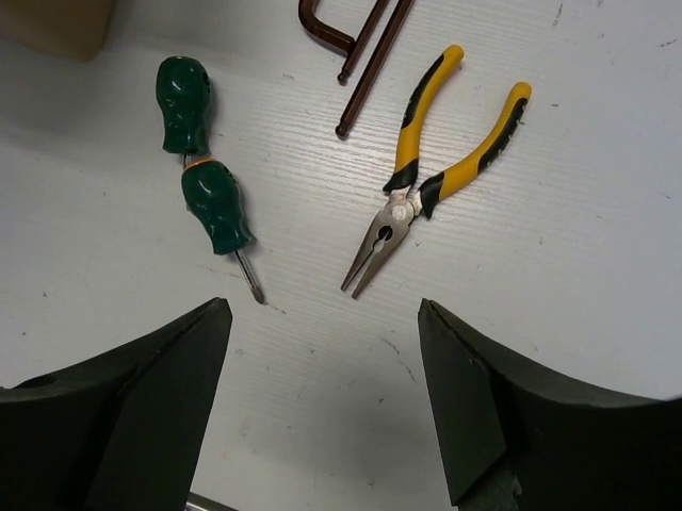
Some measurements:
How much distance separates the camera from point (192, 214)? Use a full sentence.
Point (192, 214) is at a depth of 29.0 centimeters.
Estimate the distance from the camera to point (201, 408). Use a full sentence.
The camera depth at point (201, 408) is 12.1 centimeters.
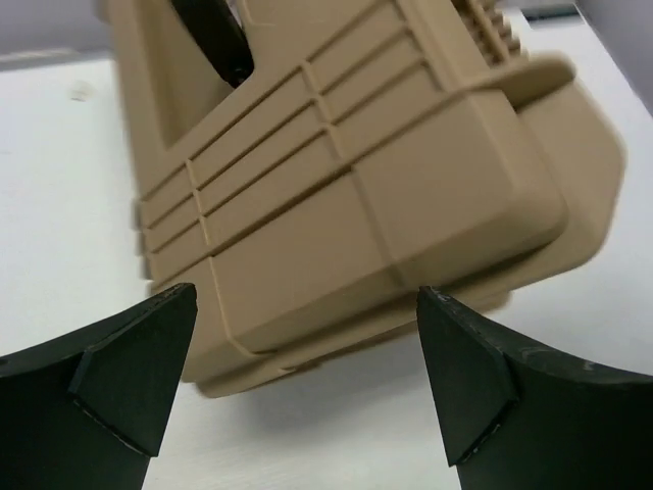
How much distance separates the camera from point (417, 400)? Use a full sentence.
Point (417, 400) is at a depth of 43.6 centimeters.
Estimate the distance from the camera to point (366, 279). Use a full sentence.
The camera depth at point (366, 279) is 19.6 centimeters.
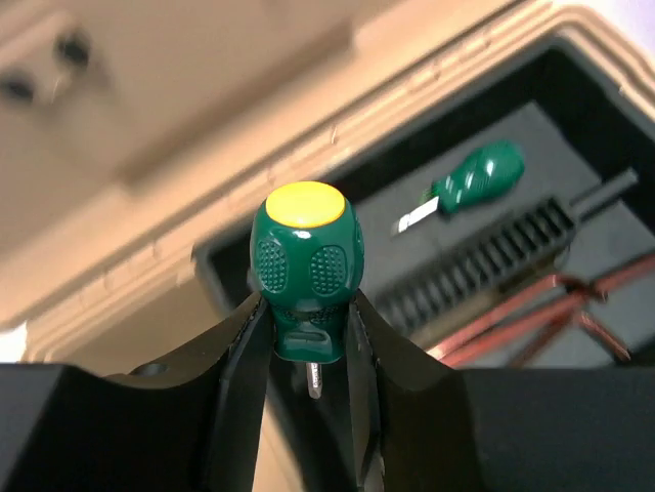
How much distance separates the camera from point (616, 325)? Use a full sentence.
Point (616, 325) is at a depth of 24.4 centimeters.
Estimate the distance from the camera to point (431, 426). Use a full sentence.
The camera depth at point (431, 426) is 4.2 centimeters.
